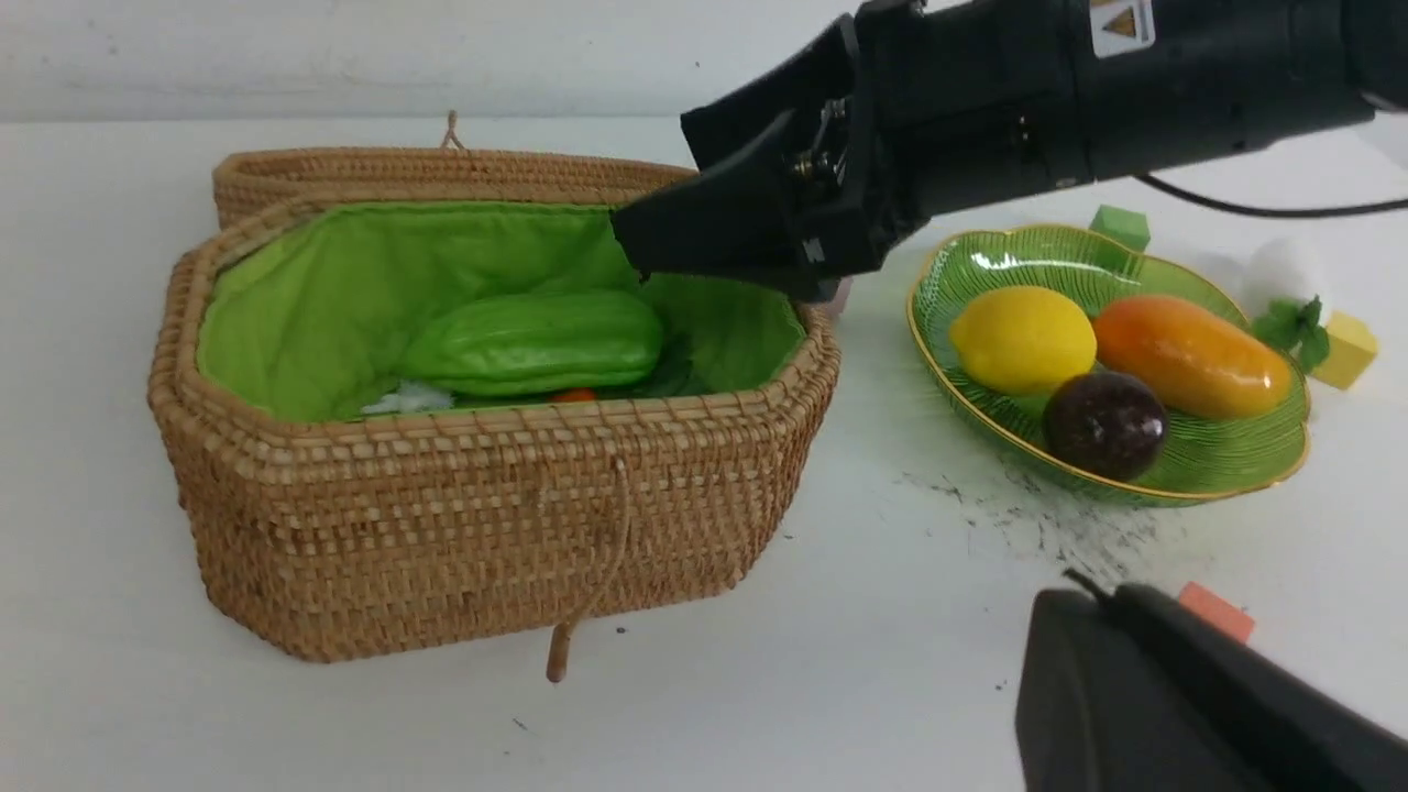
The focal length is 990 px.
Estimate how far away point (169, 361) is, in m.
0.355
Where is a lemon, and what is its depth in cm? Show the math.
Pixel: (1019, 331)
Endpoints: (964, 368), (1082, 309)
Span in pixels = sqrt((1082 - 964)**2 + (368 - 309)**2) = 132 px
True span ~ 7.5 cm
Distance from the camera = focal length * true span / span in pixels = 990 * 7.5 / 132 = 56.2 cm
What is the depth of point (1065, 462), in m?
0.527
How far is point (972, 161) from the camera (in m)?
0.294
